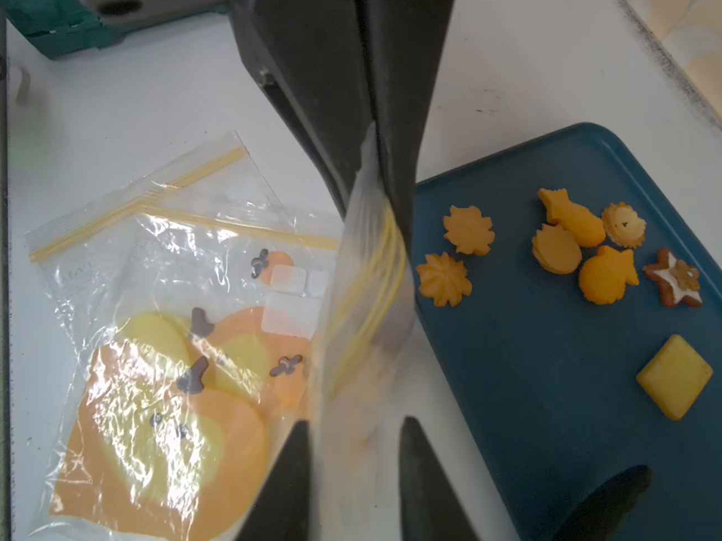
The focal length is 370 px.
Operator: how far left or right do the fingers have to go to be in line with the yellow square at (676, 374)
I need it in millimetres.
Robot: 251 millimetres to the right
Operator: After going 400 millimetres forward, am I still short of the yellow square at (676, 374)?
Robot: No
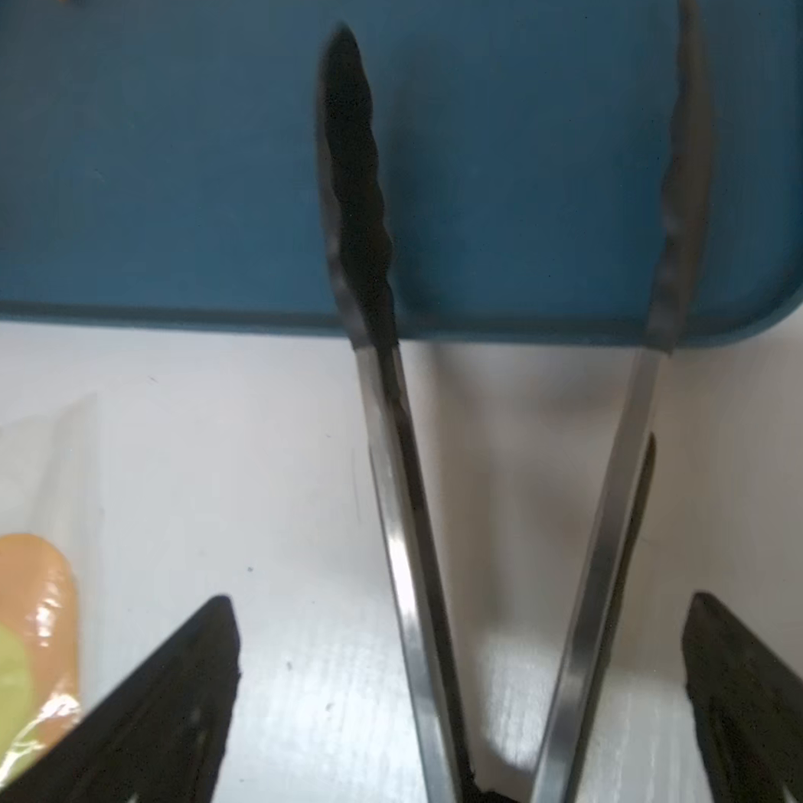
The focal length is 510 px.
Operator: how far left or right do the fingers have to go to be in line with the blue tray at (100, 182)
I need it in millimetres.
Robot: 143 millimetres to the left
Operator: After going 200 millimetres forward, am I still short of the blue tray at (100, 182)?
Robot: No
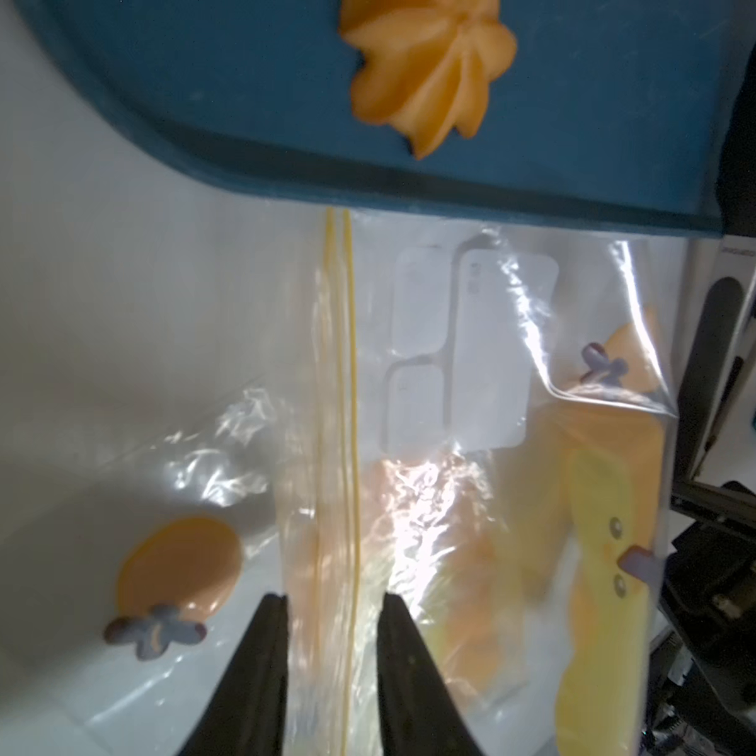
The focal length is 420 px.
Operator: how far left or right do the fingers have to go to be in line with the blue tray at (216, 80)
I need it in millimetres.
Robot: 20 millimetres to the left
